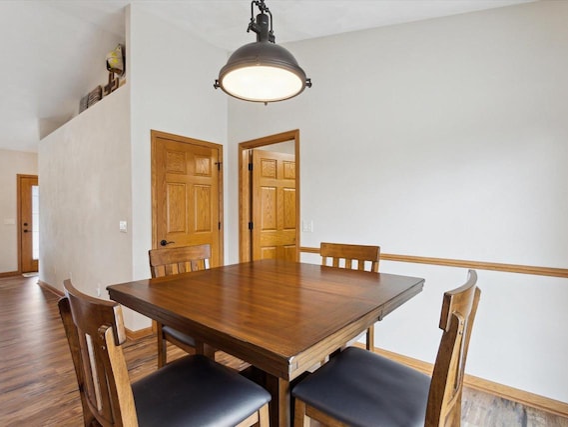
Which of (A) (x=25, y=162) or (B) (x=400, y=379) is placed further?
(A) (x=25, y=162)

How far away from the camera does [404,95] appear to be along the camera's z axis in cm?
241

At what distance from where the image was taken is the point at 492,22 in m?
2.04

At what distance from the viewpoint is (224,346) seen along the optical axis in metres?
0.95

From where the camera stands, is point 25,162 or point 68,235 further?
point 25,162

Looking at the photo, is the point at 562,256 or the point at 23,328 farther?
the point at 23,328

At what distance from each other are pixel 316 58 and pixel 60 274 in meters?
4.55

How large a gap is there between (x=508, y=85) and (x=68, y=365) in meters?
3.89

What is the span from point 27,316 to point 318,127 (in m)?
4.09

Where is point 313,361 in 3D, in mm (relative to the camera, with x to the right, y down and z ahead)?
(87, 432, 866)

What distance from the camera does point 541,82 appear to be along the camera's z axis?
1.90 metres

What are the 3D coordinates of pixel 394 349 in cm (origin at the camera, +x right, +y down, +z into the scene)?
(92, 113, 248)

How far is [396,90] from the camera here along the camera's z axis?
96.4 inches

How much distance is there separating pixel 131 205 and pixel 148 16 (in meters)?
1.81

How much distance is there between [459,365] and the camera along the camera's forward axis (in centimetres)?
108

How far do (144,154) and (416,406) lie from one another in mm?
2833

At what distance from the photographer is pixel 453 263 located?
222cm

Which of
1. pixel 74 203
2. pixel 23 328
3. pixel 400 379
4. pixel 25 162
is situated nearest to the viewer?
pixel 400 379

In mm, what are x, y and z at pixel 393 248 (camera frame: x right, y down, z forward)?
(916, 291, 2484)

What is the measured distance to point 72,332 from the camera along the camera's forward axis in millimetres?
1014

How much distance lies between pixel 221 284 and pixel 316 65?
7.72 ft

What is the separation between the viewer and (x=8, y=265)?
599 cm

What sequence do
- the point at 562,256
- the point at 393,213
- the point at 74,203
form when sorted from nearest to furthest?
the point at 562,256 < the point at 393,213 < the point at 74,203
